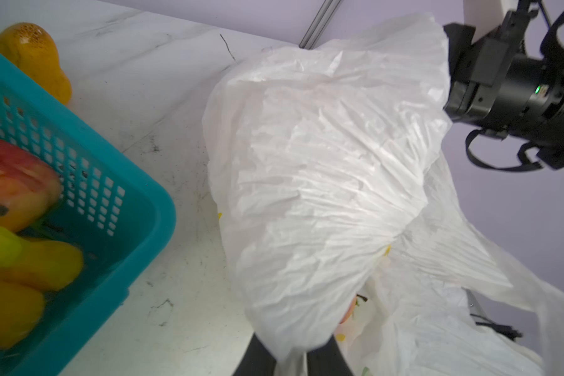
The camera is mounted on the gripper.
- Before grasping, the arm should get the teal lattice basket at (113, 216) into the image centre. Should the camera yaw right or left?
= left
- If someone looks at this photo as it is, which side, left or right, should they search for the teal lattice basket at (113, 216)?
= left
